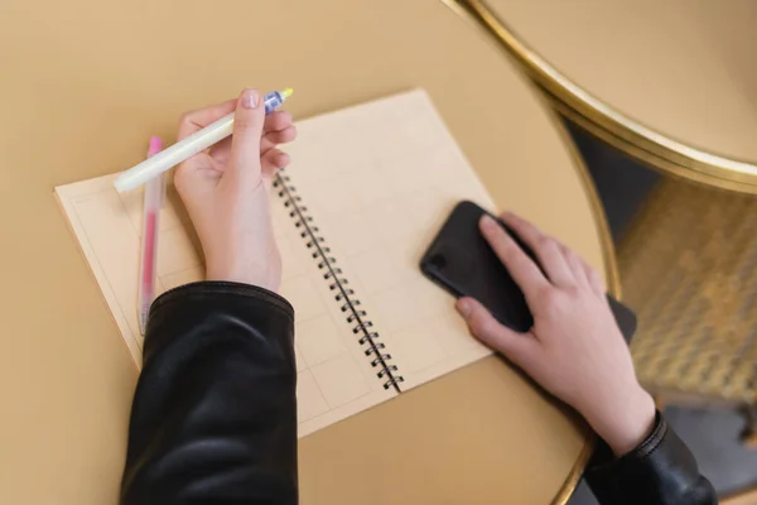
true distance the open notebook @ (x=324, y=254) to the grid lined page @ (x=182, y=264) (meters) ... 0.10
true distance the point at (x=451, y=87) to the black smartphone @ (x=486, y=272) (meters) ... 0.17
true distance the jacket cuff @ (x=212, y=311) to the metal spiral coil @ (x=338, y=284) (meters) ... 0.11
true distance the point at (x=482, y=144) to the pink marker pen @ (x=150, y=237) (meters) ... 0.29
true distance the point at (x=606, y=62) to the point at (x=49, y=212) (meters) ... 0.48
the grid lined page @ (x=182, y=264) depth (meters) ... 0.69
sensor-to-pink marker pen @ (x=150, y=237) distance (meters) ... 0.69
